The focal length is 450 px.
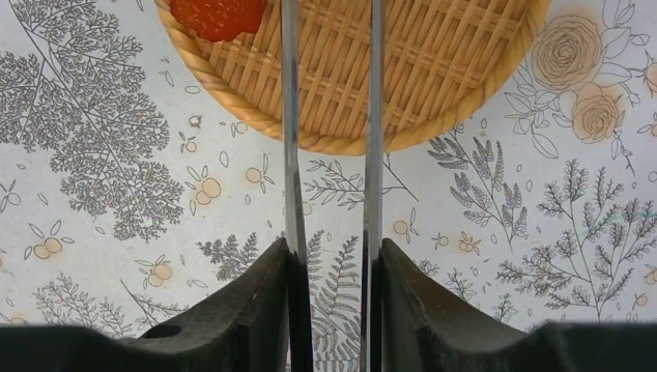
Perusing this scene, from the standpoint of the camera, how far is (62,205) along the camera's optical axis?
24.3cm

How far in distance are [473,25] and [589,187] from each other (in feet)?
0.40

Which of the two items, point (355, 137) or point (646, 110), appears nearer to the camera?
point (355, 137)

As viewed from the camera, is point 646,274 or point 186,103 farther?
point 646,274

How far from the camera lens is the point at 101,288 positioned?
261 millimetres

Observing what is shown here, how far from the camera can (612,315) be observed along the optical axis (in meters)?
0.29

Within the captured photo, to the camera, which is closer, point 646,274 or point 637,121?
point 637,121

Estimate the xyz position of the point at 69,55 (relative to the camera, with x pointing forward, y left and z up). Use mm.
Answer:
(219, 125, 63)

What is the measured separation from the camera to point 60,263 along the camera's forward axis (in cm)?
25.5

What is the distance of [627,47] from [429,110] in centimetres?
11.4

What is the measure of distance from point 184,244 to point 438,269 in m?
0.15

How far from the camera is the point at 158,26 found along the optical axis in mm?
217

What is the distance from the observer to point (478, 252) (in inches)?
10.49

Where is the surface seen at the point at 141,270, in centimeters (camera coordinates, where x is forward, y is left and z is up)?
(25.9, 10.8, -4.9)

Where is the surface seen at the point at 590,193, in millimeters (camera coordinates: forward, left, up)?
(258, -153, -4)

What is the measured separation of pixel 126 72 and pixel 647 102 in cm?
27.6

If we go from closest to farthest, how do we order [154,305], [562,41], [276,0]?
[276,0] → [562,41] → [154,305]

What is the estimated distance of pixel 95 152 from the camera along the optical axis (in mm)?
235

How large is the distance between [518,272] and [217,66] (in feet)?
0.69

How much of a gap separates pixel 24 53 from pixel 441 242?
0.785 ft

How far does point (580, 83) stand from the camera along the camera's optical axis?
23.6cm

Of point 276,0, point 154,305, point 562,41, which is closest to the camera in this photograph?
point 276,0

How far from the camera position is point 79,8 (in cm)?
21.2
